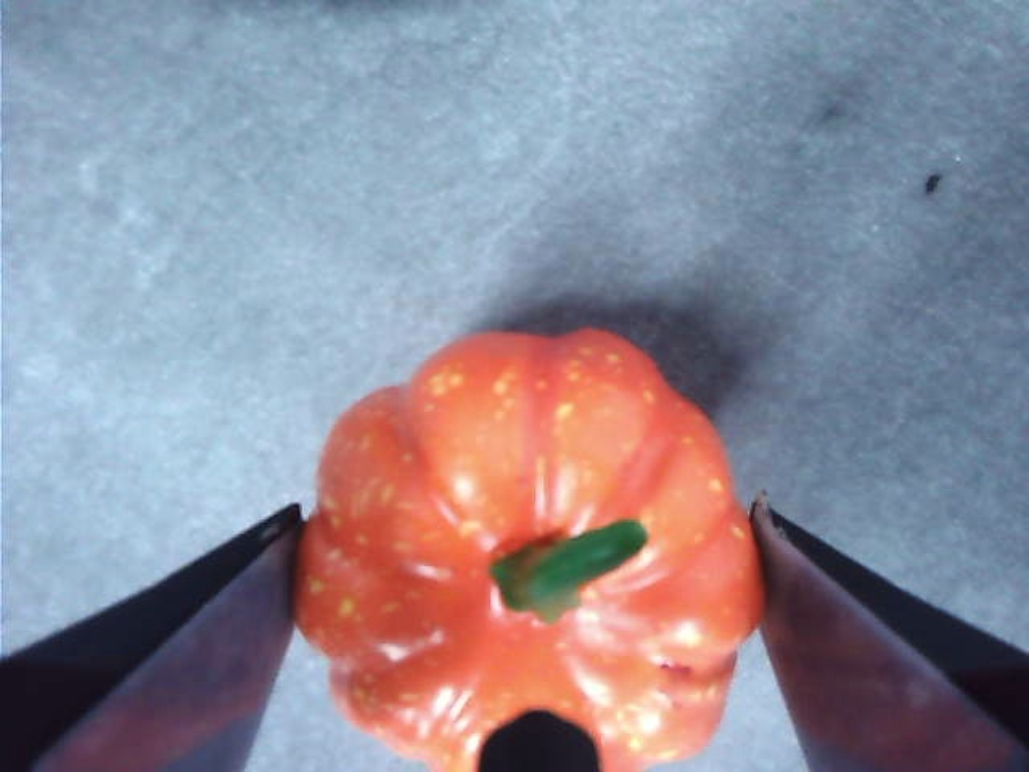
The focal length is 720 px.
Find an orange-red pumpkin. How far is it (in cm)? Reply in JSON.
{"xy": [532, 610], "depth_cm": 9.3}
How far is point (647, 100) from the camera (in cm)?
14.9
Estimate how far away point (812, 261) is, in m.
0.150
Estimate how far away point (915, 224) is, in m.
0.147
